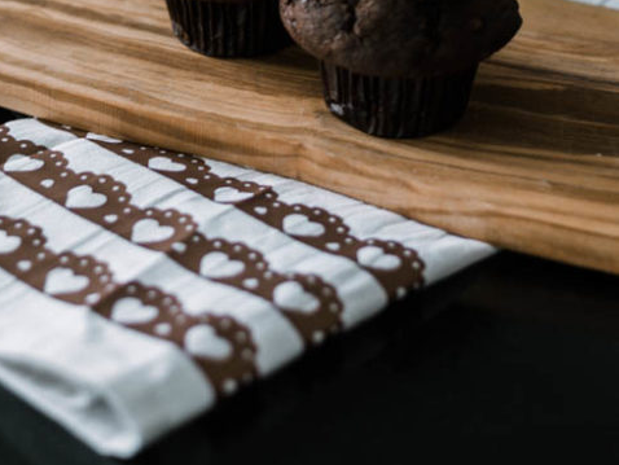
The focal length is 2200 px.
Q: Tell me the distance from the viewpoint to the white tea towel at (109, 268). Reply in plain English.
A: 27.0 inches, roughly.
